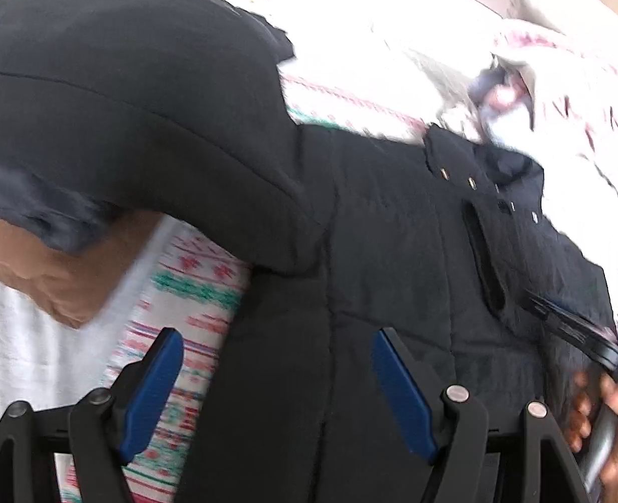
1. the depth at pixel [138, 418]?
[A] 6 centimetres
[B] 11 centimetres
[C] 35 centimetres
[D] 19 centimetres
[A] 6 centimetres
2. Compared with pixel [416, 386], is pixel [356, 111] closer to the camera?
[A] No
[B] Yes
[A] No
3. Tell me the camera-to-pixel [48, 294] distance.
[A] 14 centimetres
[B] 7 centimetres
[A] 14 centimetres
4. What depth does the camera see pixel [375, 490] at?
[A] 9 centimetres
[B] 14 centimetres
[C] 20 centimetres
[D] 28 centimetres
[B] 14 centimetres
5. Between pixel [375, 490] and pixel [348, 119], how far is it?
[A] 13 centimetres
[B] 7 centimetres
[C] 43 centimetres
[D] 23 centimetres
[C] 43 centimetres
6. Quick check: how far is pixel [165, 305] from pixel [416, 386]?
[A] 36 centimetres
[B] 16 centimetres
[B] 16 centimetres
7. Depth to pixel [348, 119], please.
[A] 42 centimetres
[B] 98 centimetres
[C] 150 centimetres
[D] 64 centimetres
[A] 42 centimetres
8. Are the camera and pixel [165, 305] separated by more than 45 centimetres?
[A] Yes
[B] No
[B] No
